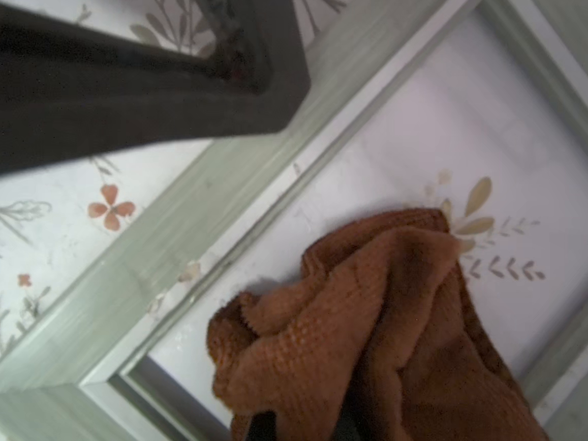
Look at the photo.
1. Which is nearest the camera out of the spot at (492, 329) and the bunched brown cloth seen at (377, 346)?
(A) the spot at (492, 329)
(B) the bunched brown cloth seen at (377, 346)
B
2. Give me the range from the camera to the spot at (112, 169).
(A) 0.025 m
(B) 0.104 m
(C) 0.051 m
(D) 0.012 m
B
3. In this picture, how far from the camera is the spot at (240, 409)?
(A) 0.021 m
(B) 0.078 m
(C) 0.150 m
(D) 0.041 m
B
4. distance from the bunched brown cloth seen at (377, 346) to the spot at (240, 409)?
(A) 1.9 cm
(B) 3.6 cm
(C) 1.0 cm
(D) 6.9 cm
B
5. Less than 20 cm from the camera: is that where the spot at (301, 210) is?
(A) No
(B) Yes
B
